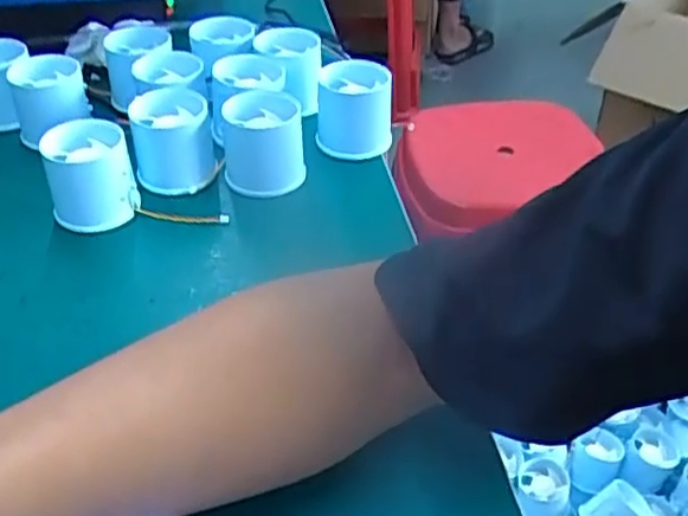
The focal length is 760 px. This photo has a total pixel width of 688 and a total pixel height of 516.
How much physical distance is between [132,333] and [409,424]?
168mm

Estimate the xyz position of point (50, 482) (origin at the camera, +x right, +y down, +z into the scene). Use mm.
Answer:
(-96, 73, 244)

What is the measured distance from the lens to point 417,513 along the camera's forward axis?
32.2cm

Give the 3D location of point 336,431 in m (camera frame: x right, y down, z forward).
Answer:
(-0.003, 0.072, 0.314)

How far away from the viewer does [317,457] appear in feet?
1.028

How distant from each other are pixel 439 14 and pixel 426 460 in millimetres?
1725

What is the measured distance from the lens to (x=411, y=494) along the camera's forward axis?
32.6 centimetres

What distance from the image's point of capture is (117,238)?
47.0cm

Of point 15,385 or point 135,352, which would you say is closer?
point 135,352

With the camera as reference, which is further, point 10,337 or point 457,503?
point 10,337

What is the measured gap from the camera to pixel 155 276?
0.441m

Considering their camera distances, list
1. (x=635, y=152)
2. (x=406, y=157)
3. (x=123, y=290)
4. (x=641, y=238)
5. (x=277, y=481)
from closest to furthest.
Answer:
(x=641, y=238) → (x=635, y=152) → (x=277, y=481) → (x=123, y=290) → (x=406, y=157)

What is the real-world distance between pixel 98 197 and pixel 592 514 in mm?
598

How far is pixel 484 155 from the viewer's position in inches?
39.63

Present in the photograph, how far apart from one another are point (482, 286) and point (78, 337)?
0.772 ft

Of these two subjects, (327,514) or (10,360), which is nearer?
(327,514)

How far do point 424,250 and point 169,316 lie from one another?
181 millimetres

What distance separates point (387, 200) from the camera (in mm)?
546

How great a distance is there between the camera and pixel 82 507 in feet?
0.841

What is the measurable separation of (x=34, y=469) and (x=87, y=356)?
0.532 ft

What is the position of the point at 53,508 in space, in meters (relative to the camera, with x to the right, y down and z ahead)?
(-0.096, 0.083, 0.247)

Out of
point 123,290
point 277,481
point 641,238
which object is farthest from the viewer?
point 123,290

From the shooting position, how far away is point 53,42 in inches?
25.41
